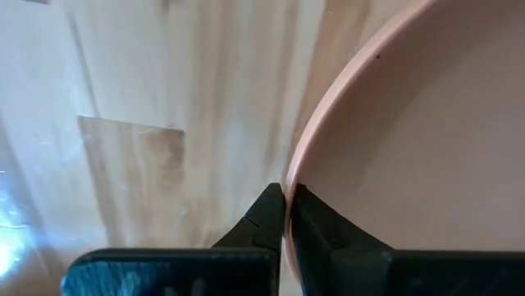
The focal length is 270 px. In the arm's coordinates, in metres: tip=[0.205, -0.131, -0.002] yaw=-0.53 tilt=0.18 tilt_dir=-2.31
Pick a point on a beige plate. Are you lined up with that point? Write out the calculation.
Beige plate: at (408, 159)
Spot straight below the gripper: (287, 175)
Gap right in the picture ~ 0.052 m
Gap up in the picture ~ 0.011 m
Picture right, in the arm's axes = (cos(yaw), sin(yaw)) = (cos(-0.53), sin(-0.53)) = (0.863, -0.506)
Picture up, in the arm's axes = (-sin(yaw), cos(yaw)) = (0.506, 0.863)
Move = gap right * picture right + gap up * picture up = 0.052 * (0.863, -0.506) + 0.011 * (0.506, 0.863) = (0.050, -0.017) m
Target = tip + move = (0.205, -0.131) + (0.050, -0.017) = (0.255, -0.148) m
Length of the move = sqrt(0.050**2 + (-0.017)**2) = 0.053 m
Lined up (within 0.02 m)? 0.053 >= 0.02, so no
